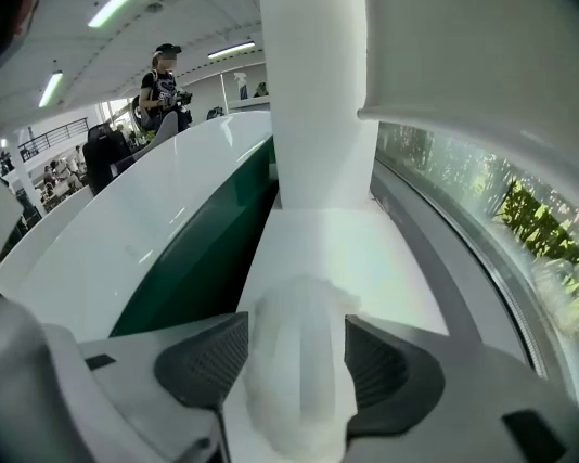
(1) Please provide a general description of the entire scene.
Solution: The image shows an indoor space with a white pillar rising from a white ledge, viewed between two dark gripper pads. To the left is a glossy white surface with a green side, beyond which a person wearing a dark cap and holding a device can be seen. Green foliage is visible through the glass on the right.
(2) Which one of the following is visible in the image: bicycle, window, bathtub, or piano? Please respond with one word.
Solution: Window
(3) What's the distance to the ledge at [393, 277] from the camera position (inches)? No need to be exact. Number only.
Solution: 8
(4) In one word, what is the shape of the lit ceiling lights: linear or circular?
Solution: Linear
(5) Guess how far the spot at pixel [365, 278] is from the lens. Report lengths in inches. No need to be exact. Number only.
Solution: 8
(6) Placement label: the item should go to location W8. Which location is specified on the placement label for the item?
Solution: Location W8
